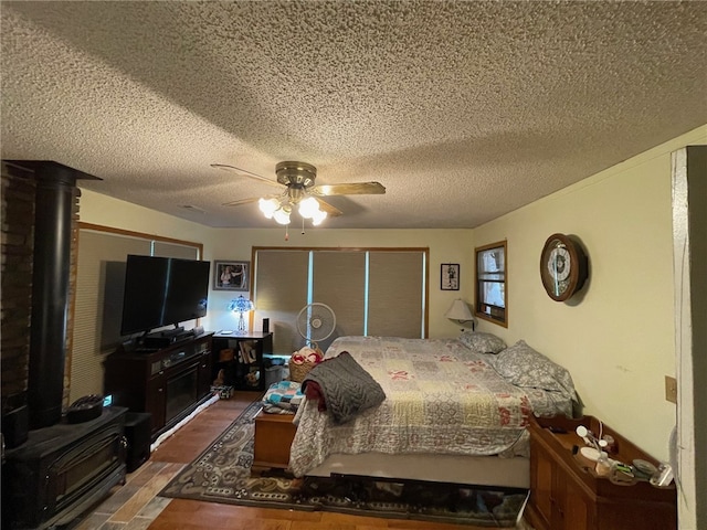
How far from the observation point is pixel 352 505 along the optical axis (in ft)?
6.83

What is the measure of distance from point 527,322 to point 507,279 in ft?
1.91

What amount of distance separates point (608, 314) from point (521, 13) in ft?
6.15

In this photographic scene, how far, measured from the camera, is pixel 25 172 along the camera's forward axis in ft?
6.66

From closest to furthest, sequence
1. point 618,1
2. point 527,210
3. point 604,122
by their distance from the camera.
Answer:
1. point 618,1
2. point 604,122
3. point 527,210

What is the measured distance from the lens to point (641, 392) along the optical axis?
162 cm

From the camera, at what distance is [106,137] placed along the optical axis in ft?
5.07

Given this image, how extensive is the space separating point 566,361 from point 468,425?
92 centimetres

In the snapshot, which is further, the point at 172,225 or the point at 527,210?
the point at 172,225

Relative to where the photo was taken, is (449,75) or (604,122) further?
(604,122)

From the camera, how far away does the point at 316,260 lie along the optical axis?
4652mm

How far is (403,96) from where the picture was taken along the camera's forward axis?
115 centimetres

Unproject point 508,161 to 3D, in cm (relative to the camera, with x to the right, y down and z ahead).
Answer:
(95, -63, 181)

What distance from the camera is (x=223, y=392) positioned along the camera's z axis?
3840 mm

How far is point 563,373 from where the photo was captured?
224 centimetres

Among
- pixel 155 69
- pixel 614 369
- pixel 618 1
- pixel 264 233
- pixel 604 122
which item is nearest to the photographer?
pixel 618 1

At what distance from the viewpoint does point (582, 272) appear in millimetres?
2072

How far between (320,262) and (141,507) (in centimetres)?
327

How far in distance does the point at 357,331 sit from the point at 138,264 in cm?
290

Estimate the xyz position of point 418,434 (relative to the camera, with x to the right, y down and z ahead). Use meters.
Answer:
(0.47, 1.22, 2.13)

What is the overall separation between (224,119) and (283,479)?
2524 mm

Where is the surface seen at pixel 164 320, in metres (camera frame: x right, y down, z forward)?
(-2.01, 0.59, 3.13)

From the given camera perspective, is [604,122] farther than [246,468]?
No
